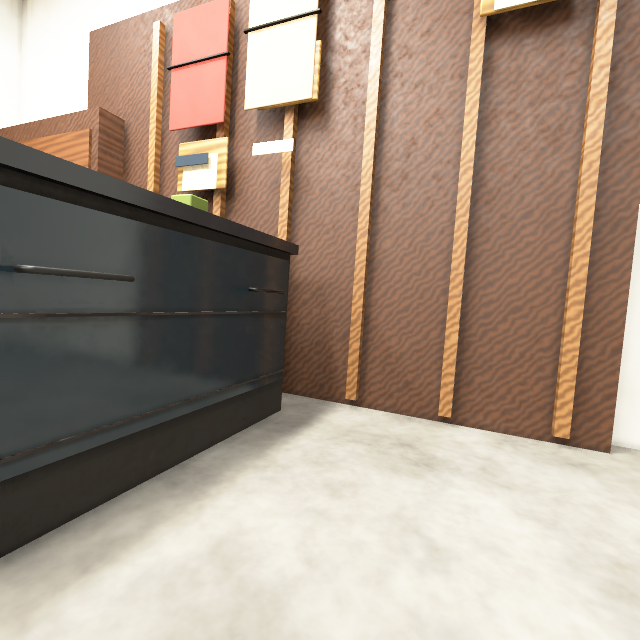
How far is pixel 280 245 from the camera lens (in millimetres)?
1679

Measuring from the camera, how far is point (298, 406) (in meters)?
1.97

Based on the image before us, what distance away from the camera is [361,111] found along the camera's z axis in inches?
78.15

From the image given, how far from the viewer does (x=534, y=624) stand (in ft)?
2.26

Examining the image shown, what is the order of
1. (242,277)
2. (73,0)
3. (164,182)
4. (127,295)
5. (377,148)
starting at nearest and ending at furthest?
(127,295)
(242,277)
(377,148)
(164,182)
(73,0)

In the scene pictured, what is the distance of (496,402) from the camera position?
69.22 inches

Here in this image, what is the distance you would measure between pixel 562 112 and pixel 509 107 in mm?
225

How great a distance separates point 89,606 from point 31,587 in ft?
0.46

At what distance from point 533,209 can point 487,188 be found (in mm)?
233

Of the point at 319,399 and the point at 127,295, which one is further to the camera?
the point at 319,399

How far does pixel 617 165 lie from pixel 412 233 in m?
0.90

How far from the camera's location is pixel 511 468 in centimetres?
136.9

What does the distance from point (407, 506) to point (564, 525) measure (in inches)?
17.42

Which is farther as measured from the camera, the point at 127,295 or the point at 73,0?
the point at 73,0

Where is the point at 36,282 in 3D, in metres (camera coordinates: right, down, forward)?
(-0.610, -0.081, 0.767)

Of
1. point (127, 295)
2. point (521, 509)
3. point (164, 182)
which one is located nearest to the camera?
point (127, 295)

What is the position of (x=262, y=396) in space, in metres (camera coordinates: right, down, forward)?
(-0.275, 0.365, 1.701)

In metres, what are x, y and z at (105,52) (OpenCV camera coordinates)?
(-1.670, -2.082, 2.773)

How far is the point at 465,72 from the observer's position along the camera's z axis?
69.75 inches

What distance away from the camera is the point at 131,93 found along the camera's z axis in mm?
2676

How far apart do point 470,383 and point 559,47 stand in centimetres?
160.2

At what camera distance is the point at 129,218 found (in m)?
0.98

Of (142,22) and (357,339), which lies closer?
(357,339)
